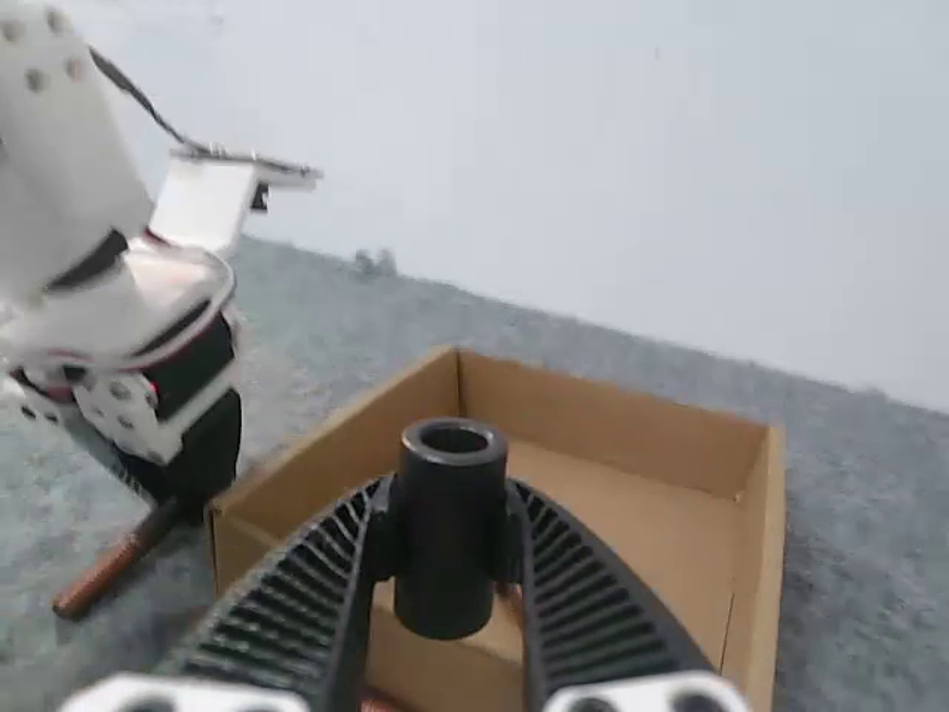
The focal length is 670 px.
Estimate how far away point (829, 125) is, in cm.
36.7
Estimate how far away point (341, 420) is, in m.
0.24
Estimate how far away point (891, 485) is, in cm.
30.9
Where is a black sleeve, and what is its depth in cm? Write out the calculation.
Location: (450, 594)
Opposite edges: (444, 640), (447, 417)
Span in pixels = √((447 − 444)² + (640 − 417)²) = 223 px
Actual span ≈ 3.9 cm
Depth = focal length × actual span ÷ span in pixels = 670 × 3.9 ÷ 223 = 11.7 cm
